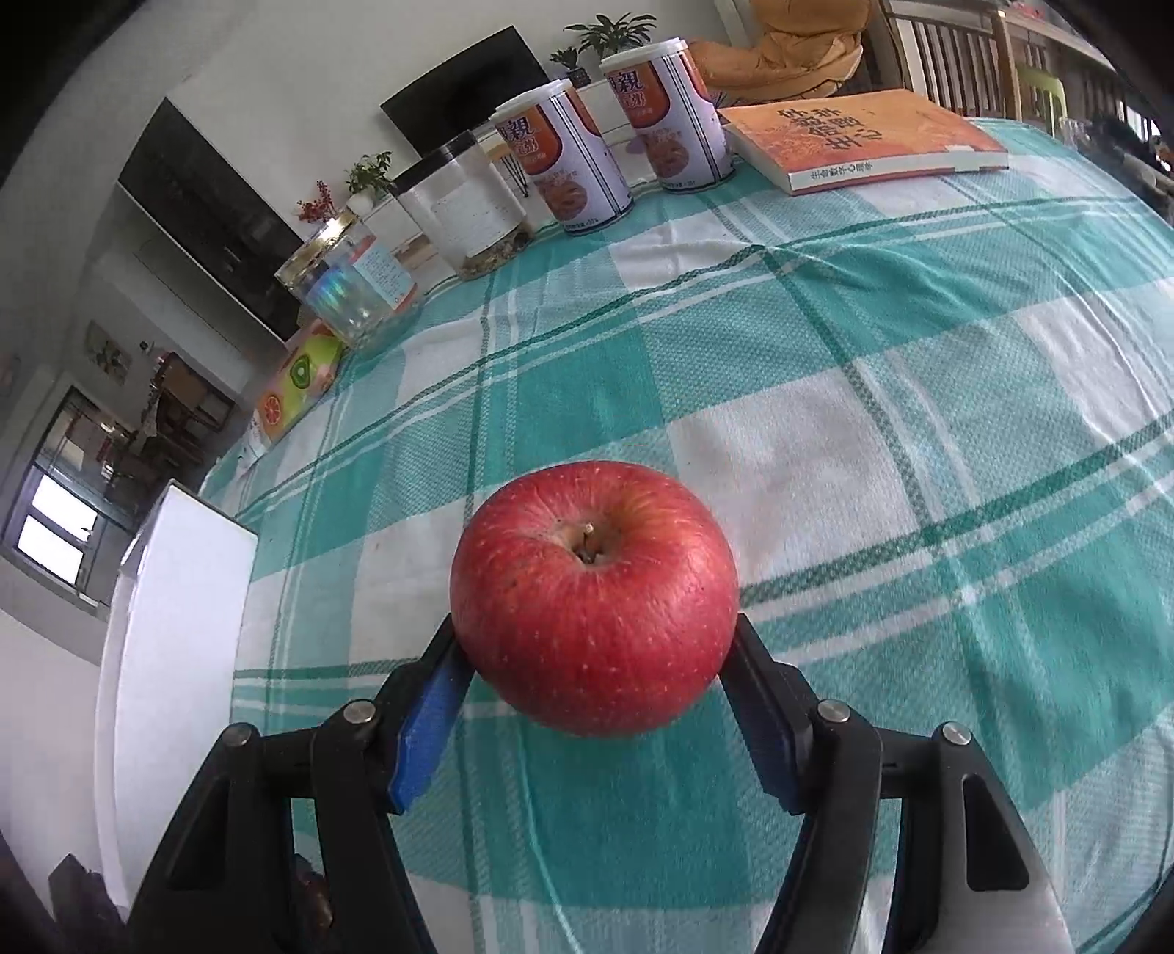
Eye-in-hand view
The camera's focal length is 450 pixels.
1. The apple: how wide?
6.4 cm.
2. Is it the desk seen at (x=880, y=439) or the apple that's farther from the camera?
The desk.
